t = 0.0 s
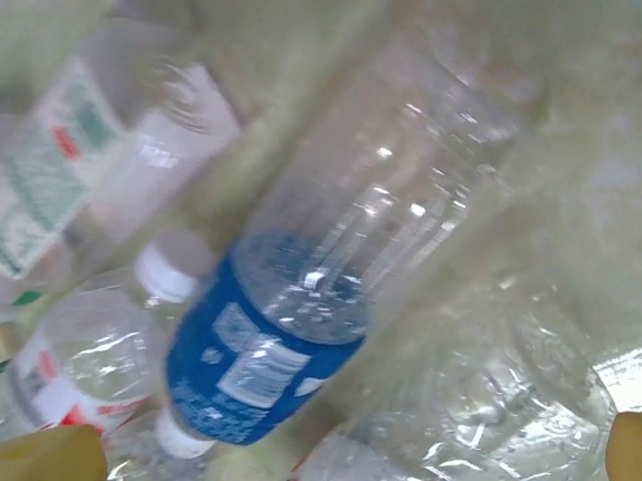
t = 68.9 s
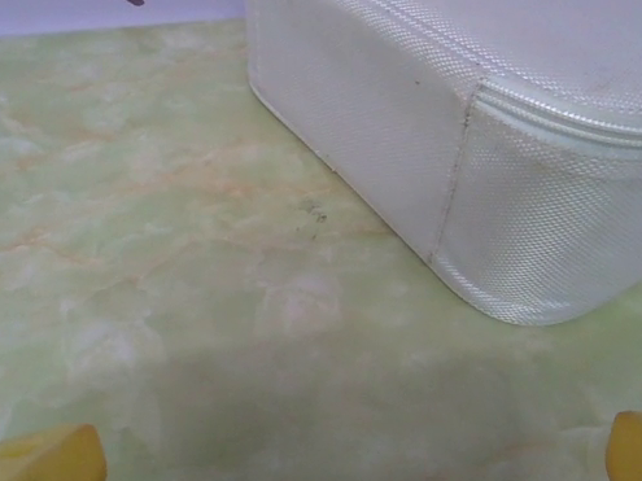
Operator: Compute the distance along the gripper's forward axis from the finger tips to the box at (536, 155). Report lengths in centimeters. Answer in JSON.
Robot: {"estimate_cm": 7.6}
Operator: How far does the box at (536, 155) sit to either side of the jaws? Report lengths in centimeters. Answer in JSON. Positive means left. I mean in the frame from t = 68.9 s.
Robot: {"left_cm": -5.4}
